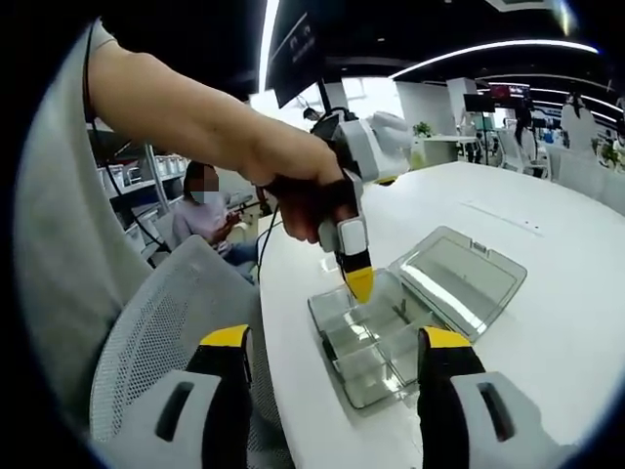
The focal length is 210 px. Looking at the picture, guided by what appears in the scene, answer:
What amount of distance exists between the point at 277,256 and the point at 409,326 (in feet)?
1.231

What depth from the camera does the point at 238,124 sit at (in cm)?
14.0

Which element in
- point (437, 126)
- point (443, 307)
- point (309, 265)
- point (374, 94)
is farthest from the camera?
point (437, 126)

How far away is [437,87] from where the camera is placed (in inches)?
156.94

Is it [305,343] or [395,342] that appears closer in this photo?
[395,342]

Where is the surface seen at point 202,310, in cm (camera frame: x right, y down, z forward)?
(-18.0, 10.3, 24.0)

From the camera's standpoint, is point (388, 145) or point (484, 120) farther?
point (484, 120)

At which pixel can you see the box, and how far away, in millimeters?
(376, 352), 180 millimeters

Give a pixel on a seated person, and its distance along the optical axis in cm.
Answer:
[205,210], 111.2 cm

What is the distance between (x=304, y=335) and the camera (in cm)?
26.3

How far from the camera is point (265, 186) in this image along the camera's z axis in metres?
0.202

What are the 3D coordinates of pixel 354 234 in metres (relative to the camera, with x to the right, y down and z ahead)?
(0.022, -0.002, 0.178)

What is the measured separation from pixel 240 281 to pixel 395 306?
0.278 m

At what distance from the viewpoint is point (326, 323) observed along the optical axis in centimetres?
27.3

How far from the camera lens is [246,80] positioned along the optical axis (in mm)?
2826

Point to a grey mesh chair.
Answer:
[161, 322]

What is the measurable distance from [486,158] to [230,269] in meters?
4.402

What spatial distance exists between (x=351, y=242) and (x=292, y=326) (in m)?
0.180

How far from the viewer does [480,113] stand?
2466mm

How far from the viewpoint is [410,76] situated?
3.822 metres
